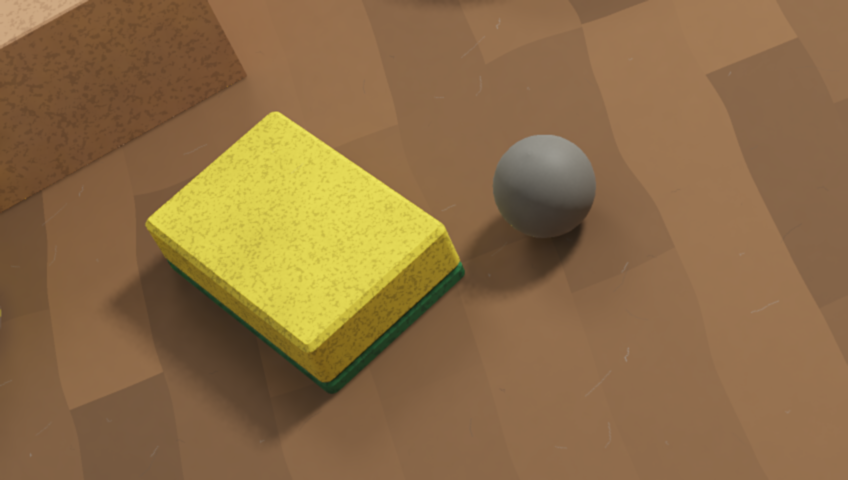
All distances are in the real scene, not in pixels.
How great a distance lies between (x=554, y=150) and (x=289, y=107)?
0.476ft

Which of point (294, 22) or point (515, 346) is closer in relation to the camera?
point (515, 346)

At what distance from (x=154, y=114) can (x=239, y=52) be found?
45mm

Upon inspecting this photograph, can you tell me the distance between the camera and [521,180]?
0.768m

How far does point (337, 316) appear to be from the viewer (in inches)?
30.01

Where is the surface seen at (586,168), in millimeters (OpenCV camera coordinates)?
(56, -25, 774)

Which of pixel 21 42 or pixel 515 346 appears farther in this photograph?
pixel 21 42

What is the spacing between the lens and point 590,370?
75.0 cm

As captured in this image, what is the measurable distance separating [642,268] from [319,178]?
12.2 cm

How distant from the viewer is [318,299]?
0.770m

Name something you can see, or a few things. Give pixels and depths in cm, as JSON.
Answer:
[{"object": "ball", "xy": [544, 186], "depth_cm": 76.6}]

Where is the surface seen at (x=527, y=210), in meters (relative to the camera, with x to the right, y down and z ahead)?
(0.035, -0.010, 0.770)

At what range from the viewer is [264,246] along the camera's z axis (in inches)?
31.25

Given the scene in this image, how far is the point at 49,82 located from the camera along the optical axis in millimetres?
858

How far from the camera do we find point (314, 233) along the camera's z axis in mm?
790

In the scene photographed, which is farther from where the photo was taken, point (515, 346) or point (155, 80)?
point (155, 80)

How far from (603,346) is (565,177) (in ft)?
0.196

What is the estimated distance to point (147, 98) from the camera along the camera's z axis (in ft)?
2.893
